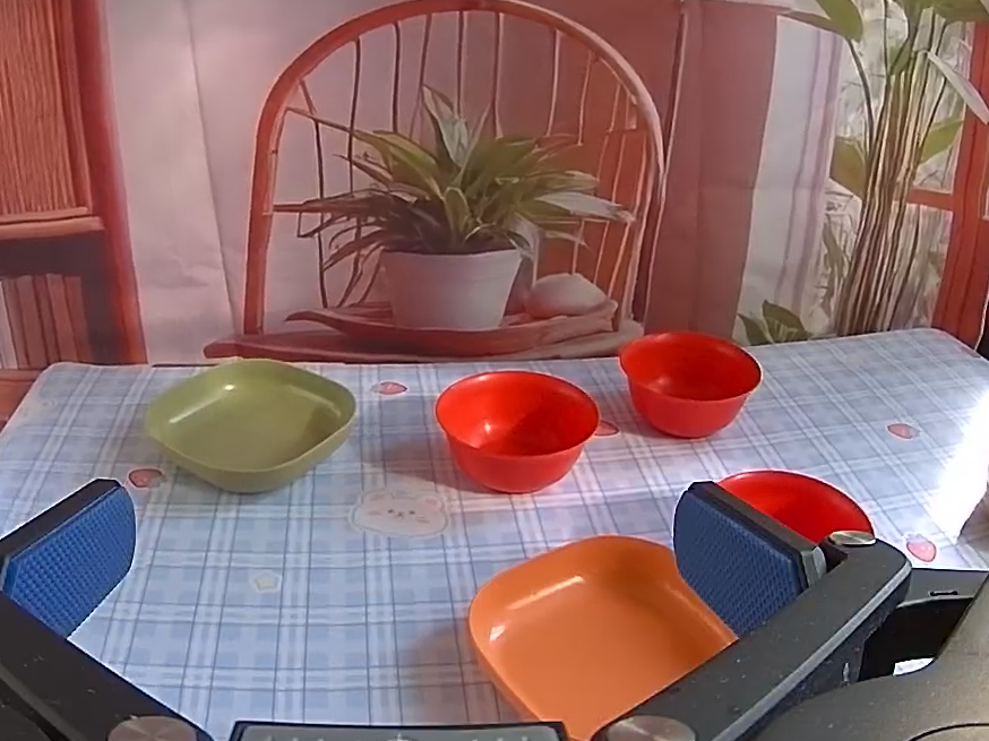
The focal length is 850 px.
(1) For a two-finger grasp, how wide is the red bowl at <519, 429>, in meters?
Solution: about 0.109 m
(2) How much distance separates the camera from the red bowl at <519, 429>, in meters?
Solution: about 0.646 m
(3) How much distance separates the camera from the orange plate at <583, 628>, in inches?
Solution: about 18.1 in
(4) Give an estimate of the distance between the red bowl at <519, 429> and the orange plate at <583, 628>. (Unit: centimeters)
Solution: about 20.8 cm
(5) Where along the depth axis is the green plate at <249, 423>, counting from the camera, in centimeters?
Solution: about 67.0 cm
